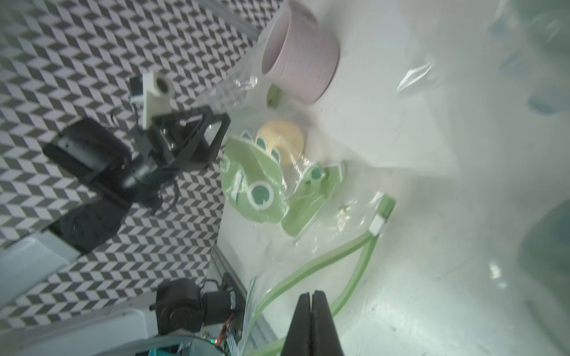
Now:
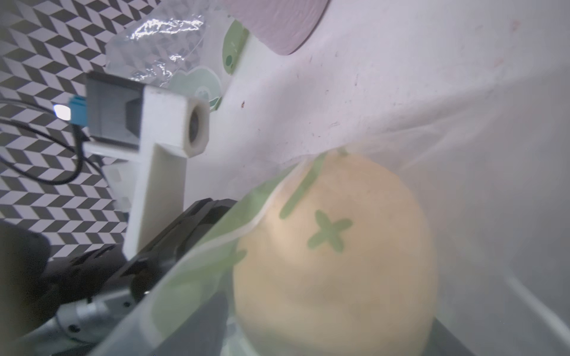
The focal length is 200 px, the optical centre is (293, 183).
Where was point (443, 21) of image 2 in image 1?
[374, 100]
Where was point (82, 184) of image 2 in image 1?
hidden
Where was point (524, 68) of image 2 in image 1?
[397, 128]
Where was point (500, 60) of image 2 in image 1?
[391, 123]
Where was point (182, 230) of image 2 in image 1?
moved
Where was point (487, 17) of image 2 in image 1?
[389, 103]
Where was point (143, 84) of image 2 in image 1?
moved
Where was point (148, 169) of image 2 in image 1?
moved
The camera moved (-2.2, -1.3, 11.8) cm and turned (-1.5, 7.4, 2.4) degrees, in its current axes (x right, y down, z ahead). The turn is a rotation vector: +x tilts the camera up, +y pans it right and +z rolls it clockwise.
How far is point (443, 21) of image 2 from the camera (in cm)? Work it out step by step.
Same point in image 1: (374, 100)
Lens distortion: small, but non-square pixels can throw off triangulation
Depth by eye ≈ 10.3 cm
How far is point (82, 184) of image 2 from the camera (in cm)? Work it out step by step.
Same point in image 1: hidden, so can't triangulate
Depth by eye ≈ 49.4 cm
